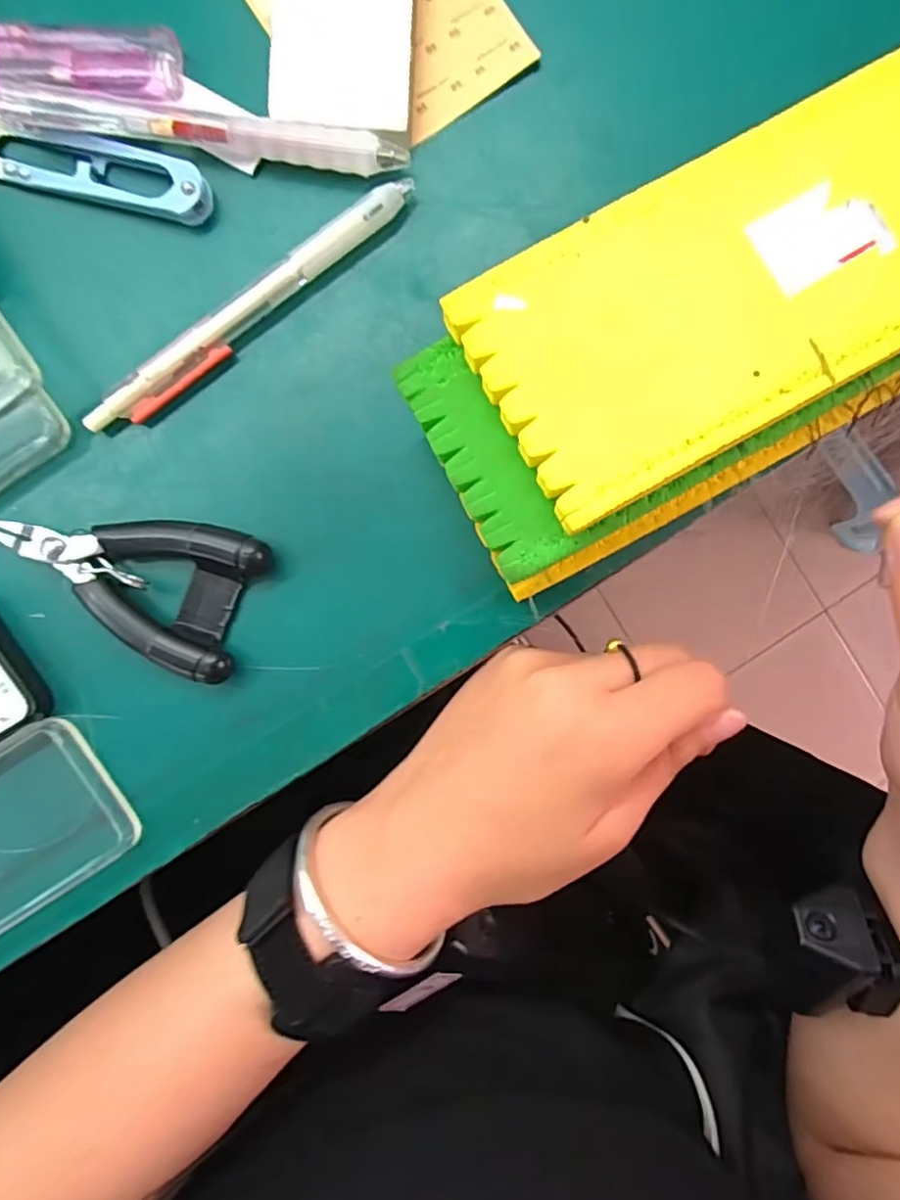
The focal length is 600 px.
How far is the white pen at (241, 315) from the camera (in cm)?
21.7
